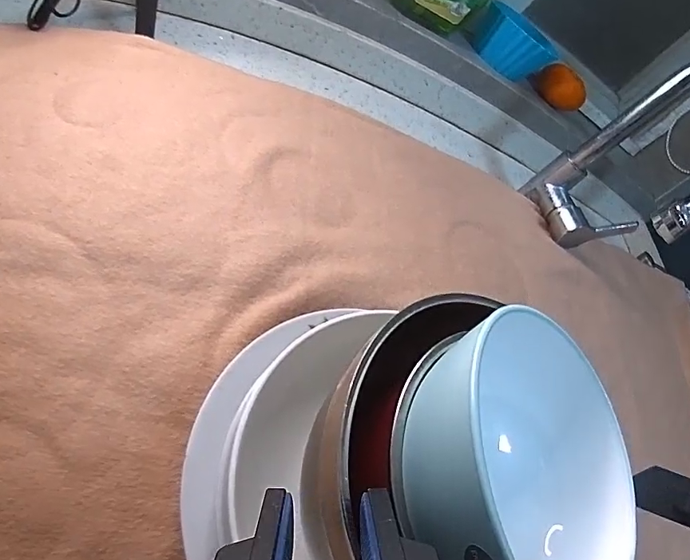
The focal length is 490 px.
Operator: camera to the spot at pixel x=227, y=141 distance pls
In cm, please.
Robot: 31.1 cm.
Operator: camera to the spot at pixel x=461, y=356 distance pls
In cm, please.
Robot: 12.1 cm.
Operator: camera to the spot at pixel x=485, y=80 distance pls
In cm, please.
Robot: 55.1 cm.
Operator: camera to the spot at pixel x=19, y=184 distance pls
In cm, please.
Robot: 21.8 cm.
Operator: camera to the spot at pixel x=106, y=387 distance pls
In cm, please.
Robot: 19.2 cm.
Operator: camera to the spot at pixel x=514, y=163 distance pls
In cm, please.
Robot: 63.4 cm.
